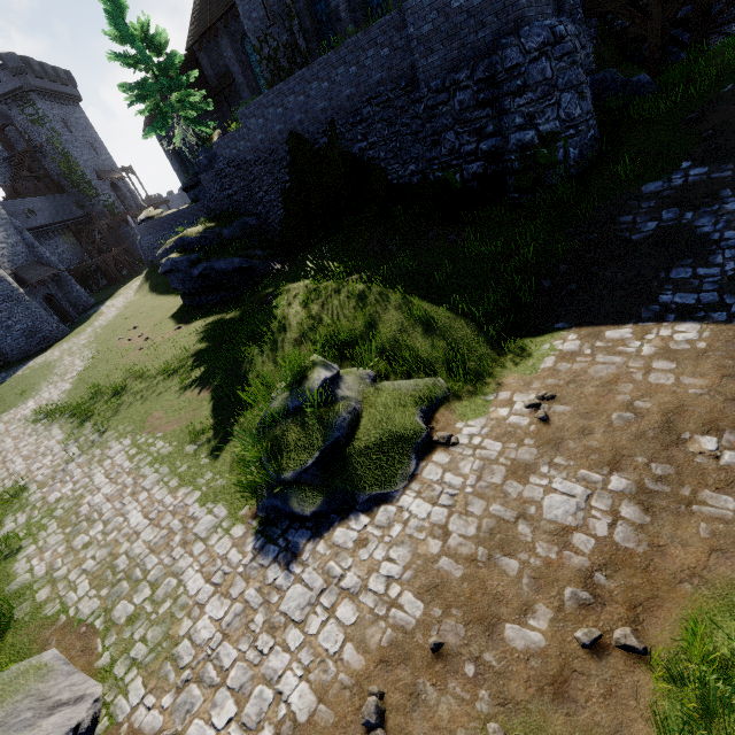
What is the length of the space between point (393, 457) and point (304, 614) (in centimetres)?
269

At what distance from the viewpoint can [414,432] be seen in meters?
6.79

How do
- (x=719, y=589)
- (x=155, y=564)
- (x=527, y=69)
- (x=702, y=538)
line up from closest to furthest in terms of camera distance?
(x=719, y=589), (x=702, y=538), (x=155, y=564), (x=527, y=69)

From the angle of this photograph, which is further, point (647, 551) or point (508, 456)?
point (508, 456)

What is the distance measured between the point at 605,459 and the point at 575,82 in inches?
422

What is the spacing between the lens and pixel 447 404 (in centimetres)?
764

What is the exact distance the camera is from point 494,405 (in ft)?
23.0

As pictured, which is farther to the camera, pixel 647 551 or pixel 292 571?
pixel 292 571

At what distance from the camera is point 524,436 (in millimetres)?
6117

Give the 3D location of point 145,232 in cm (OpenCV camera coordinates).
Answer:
(-1943, -1180, 3212)

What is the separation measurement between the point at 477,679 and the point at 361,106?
17062mm

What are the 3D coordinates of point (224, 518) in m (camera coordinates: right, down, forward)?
(-2.75, 2.90, 7.06)

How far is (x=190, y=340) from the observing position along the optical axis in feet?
55.3

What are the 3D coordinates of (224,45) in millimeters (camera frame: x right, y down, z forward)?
(-9641, -21722, 24781)

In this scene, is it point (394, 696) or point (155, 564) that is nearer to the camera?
point (394, 696)

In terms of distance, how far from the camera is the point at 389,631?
4582 millimetres

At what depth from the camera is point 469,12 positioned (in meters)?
10.7

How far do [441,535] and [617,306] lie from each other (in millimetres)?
5847

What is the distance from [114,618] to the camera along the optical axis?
602 cm

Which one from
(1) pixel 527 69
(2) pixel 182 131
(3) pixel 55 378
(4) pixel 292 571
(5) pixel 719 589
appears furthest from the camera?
(2) pixel 182 131

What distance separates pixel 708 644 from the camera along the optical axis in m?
3.53

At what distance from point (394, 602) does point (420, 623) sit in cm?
43

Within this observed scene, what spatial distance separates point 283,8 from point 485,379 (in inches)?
866
